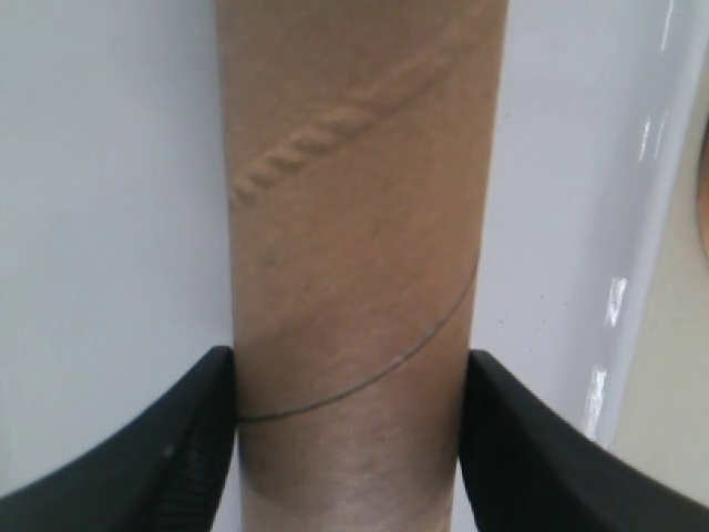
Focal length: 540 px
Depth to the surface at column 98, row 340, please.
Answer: approximately 13.7 cm
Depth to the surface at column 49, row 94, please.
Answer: approximately 11.8 cm
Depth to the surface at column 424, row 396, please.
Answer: approximately 10.0 cm
